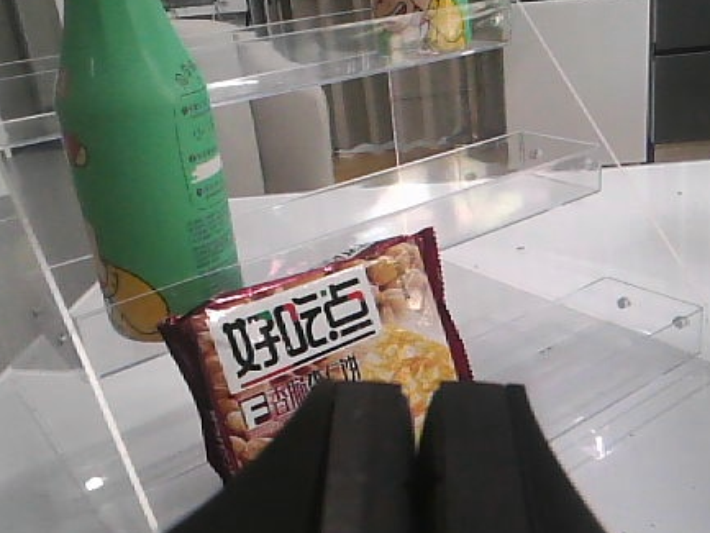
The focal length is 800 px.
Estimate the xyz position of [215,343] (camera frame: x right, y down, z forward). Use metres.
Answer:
(-0.059, 0.033, 0.347)

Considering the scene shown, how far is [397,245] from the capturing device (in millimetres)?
399

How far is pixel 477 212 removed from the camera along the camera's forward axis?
1.559 ft

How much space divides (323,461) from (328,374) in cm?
27.7

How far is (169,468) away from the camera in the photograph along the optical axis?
469 mm

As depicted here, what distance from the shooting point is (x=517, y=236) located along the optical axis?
73.6cm

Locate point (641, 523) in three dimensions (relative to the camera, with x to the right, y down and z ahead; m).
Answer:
(0.134, 0.121, 0.371)

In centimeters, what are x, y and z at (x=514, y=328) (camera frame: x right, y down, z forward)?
(11.4, 4.5, 57.0)

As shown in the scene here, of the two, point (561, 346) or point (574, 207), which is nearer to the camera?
point (561, 346)

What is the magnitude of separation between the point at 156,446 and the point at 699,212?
1.727ft

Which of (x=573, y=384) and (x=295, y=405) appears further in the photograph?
(x=573, y=384)

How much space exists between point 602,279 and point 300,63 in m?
0.303

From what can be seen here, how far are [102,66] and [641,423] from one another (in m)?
0.331

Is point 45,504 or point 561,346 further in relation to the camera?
point 561,346

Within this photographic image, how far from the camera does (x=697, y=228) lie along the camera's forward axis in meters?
0.701

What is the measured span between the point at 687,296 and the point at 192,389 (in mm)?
394

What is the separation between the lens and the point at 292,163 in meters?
1.710

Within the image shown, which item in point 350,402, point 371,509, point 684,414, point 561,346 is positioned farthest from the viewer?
point 561,346

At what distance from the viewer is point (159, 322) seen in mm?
378

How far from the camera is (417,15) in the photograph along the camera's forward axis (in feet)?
1.645

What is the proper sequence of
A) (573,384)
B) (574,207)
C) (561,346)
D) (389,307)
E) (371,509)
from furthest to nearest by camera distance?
(574,207) → (561,346) → (573,384) → (389,307) → (371,509)

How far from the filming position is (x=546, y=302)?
1.982 feet

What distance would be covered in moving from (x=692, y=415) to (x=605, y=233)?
298mm
